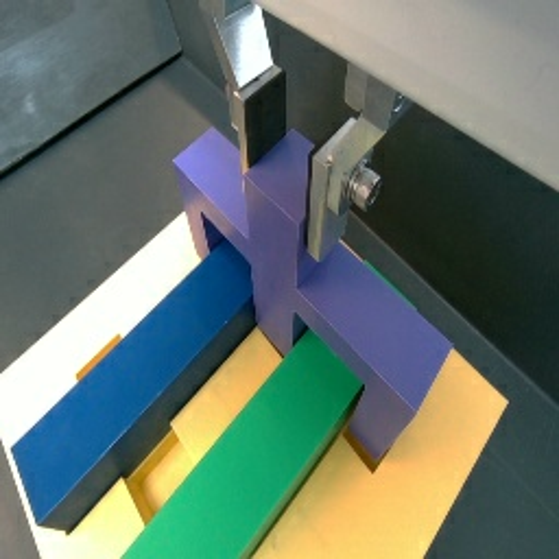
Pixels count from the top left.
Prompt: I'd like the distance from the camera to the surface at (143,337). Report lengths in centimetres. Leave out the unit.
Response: 20

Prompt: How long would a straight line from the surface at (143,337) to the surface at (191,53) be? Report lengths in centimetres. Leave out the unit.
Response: 35

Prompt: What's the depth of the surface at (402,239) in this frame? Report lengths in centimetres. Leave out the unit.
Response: 30

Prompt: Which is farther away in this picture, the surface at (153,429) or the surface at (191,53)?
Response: surface at (191,53)

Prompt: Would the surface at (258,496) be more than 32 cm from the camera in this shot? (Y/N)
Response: N.

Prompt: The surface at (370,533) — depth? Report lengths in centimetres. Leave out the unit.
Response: 17

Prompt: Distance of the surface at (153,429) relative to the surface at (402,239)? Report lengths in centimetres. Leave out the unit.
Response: 23

